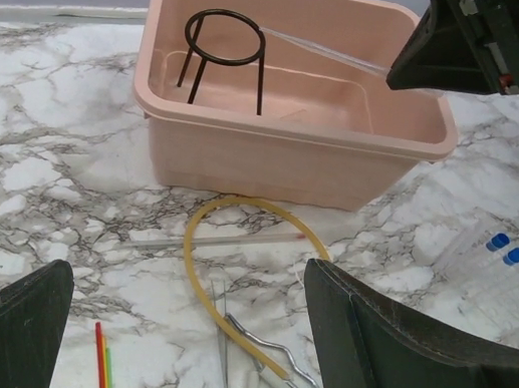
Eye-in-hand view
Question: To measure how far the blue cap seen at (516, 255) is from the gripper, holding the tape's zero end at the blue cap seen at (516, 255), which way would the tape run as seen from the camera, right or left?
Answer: left

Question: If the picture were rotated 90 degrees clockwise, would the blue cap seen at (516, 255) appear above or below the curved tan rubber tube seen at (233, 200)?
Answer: below

